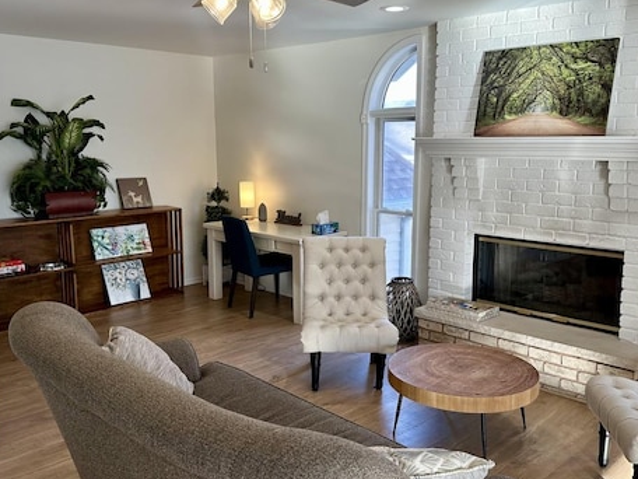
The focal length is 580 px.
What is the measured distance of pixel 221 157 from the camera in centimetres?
659

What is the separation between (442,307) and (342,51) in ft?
8.02

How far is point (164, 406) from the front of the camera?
1342 mm

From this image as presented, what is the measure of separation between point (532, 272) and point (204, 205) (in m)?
3.78

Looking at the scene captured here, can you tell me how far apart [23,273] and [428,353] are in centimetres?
361

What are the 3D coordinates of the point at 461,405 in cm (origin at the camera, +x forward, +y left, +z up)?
(262, -65, -75)

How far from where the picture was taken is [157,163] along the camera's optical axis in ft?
20.2

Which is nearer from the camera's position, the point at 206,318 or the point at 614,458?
the point at 614,458

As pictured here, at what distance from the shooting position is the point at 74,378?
1.59 metres

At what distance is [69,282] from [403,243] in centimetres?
308

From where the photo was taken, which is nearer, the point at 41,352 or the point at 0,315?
the point at 41,352

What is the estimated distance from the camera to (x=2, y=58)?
198 inches

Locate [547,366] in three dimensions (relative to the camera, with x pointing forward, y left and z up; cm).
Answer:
(373, -148, -82)

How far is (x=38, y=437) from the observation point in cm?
317

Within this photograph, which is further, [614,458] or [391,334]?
[391,334]

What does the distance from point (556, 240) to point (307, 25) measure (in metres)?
2.44

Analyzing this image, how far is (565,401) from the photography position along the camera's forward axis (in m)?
3.60

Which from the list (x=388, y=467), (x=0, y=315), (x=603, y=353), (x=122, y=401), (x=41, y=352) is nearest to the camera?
(x=388, y=467)

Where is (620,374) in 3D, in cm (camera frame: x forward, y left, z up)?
(342, -179, -80)

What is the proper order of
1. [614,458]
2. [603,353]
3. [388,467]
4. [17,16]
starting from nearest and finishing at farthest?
[388,467]
[614,458]
[603,353]
[17,16]

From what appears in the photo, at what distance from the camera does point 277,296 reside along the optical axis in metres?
5.89

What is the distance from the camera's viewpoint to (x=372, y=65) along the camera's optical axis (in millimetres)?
4925

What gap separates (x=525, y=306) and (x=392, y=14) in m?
2.33
